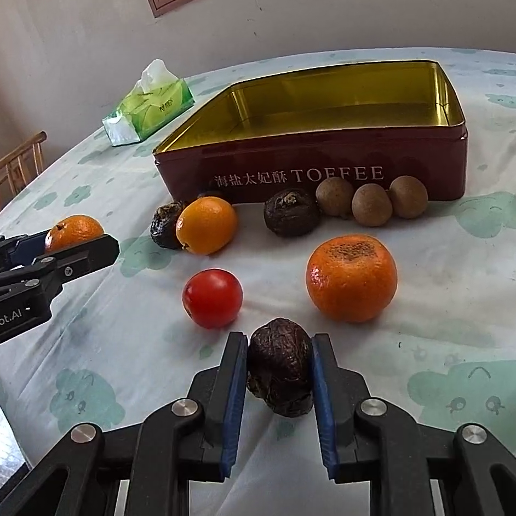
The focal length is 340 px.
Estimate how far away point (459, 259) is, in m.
0.161
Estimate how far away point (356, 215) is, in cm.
19.3
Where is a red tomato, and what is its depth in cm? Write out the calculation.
Position in the image: (212, 294)
Endpoints: (182, 299), (242, 299)
Apparent span = 242 - 182 = 60 px
Physical span ~ 3.0 cm
Depth = focal length * physical span / apparent span = 340 * 3.0 / 60 = 17.0 cm
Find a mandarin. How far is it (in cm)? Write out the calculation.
Position in the image: (351, 271)
Endpoints: (305, 278), (397, 278)
Apparent span = 397 - 305 = 92 px
Physical span ~ 4.1 cm
Depth = focal length * physical span / apparent span = 340 * 4.1 / 92 = 15.2 cm
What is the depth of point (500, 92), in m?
0.305
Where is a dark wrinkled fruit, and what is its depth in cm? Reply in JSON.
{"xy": [279, 353], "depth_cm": 11.0}
